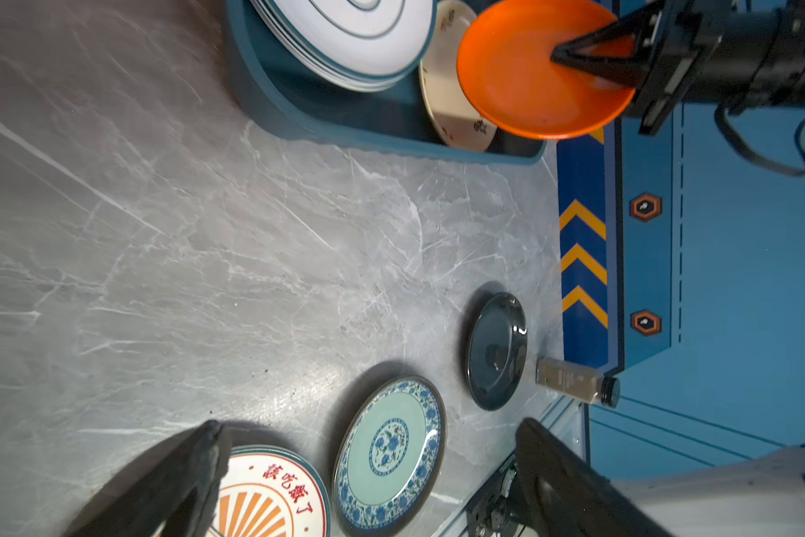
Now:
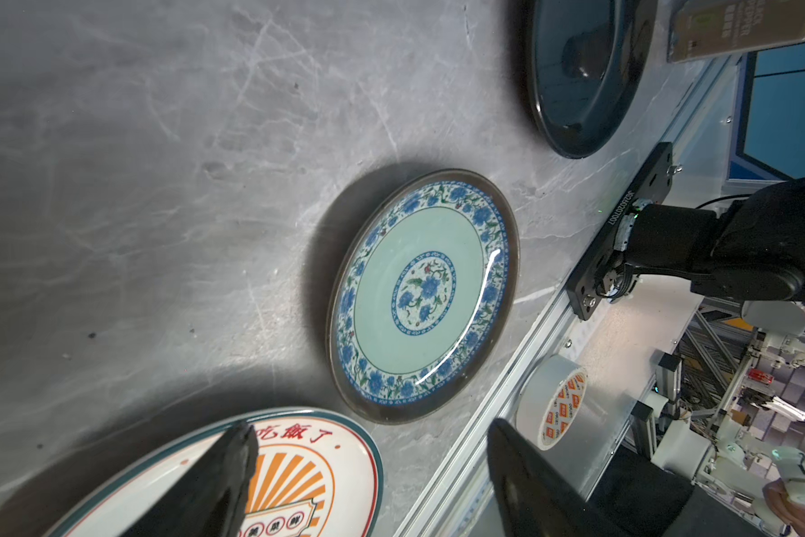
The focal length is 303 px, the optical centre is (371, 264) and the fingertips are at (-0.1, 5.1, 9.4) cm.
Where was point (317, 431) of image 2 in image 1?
[306, 503]
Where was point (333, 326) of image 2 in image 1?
[343, 441]
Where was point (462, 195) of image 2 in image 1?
[425, 396]
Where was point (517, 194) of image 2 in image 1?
[450, 414]
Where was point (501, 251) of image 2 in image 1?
[435, 443]
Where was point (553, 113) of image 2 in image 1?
[474, 376]
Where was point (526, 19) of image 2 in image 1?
[470, 328]
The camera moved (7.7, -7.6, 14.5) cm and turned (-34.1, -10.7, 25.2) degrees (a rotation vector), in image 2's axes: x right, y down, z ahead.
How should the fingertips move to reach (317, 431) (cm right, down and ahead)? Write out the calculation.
In image 1: (306, 503)
Lens distortion: small
Corrected for the turn = (306, 503) rotated by (34.1, 10.7, -25.2) degrees = (421, 283)
Parallax in y = 283 - 431 = -148 px
Pixels from centre = 283 - 264 = 19 px
Depth = (focal length * move down - pixels from centre * move ahead) / parallax = (303 * (-7.6) - 19 * 14.5) / (-148) = (-2302.8 - 275.5) / (-148) = -2578.3 / (-148) = 17.4 cm
Right of the camera ~ -3.1 cm
Down from the camera ~ 9.0 cm
From the fingertips = (right, down, depth) - fingertips = (-3.1, 9.0, 17.4) - (-0.1, 5.1, 9.4) = (-3.0, 3.9, 8.0) cm
Is that point where the fingertips would close? no
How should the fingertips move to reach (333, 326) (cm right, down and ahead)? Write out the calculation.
In image 1: (343, 441)
Lens distortion: small, but non-square pixels can throw off triangulation
Depth ~ 14.8 cm
Right of the camera ~ -1.9 cm
Down from the camera ~ 2.8 cm
From the fingertips = (right, down, depth) - fingertips = (-1.9, 2.8, 14.8) - (-0.1, 5.1, 9.4) = (-1.8, -2.3, 5.4) cm
Is that point where the fingertips would close? no
